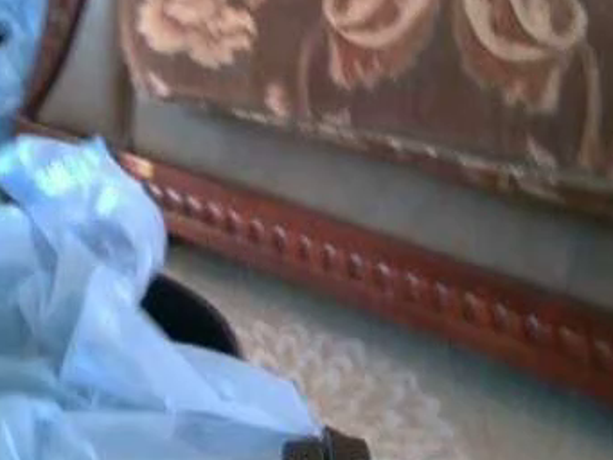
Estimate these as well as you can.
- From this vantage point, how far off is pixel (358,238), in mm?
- Around 811mm.
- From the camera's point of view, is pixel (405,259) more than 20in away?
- yes
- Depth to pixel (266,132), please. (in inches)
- 33in.
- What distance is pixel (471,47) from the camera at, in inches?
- It's roughly 25in from the lens.
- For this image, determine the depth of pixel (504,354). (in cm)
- About 74cm.
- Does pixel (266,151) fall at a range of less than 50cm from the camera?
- no
